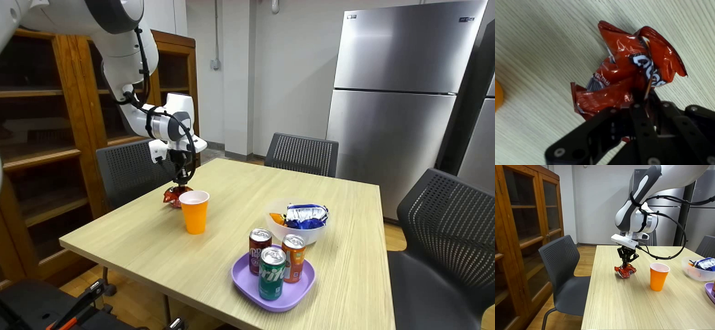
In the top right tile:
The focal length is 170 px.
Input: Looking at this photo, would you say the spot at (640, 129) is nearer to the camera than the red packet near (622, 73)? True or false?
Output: true
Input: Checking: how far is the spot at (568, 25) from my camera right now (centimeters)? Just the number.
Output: 20.1
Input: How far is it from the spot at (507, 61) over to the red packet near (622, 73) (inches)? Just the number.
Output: 5.7
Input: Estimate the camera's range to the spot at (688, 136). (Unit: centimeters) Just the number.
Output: 8.6
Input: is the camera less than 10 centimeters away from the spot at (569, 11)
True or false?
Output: false
